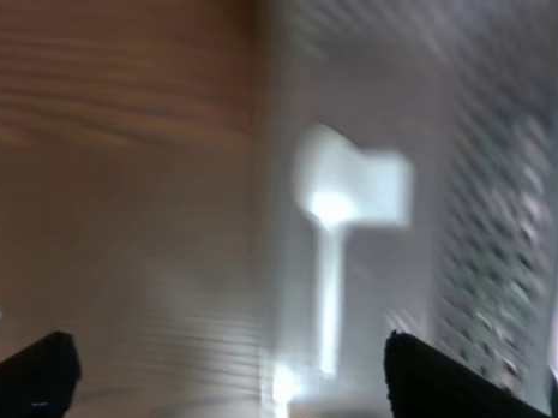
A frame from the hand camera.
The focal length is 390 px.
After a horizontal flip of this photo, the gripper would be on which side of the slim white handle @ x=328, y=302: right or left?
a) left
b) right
b
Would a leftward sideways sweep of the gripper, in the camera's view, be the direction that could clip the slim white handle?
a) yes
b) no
b
